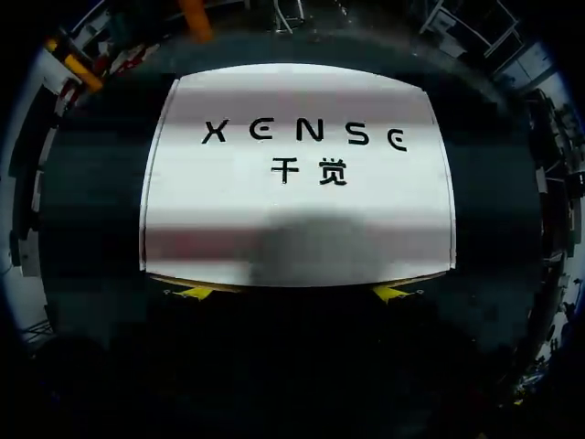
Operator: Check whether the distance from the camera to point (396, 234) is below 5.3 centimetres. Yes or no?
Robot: no
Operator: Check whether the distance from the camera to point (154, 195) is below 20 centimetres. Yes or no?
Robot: yes
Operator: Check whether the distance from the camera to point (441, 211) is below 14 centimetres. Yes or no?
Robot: yes
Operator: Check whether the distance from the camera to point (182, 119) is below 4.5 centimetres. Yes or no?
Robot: no
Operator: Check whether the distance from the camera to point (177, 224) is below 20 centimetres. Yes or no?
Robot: yes
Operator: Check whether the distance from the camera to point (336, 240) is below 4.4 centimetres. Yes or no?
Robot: no
